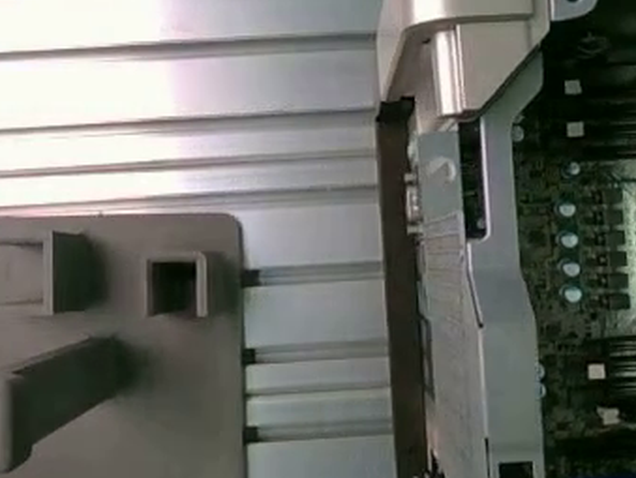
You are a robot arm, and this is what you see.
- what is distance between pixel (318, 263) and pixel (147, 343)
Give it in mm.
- about 95 mm
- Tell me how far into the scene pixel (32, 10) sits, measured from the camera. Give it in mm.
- about 389 mm
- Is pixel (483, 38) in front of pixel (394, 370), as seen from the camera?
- yes
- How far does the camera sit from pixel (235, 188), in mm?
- about 385 mm
